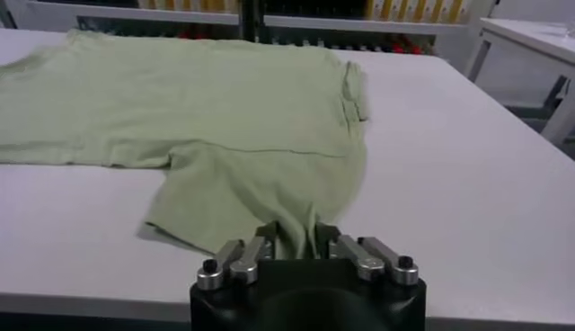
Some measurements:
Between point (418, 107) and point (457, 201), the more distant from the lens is point (418, 107).
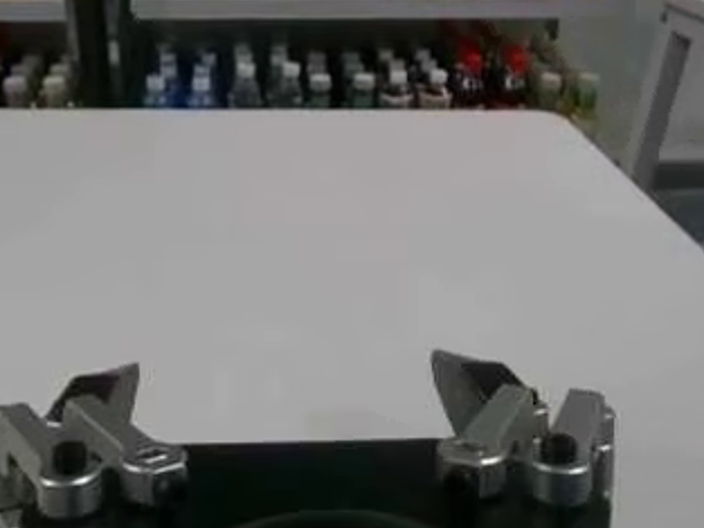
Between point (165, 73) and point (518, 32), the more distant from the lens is point (518, 32).
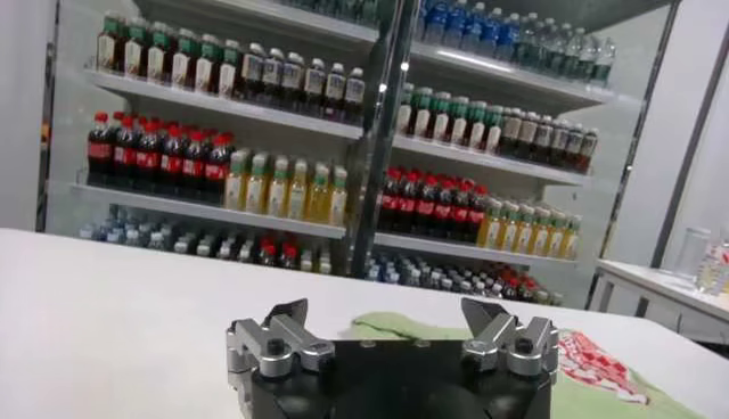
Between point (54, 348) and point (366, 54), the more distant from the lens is point (366, 54).
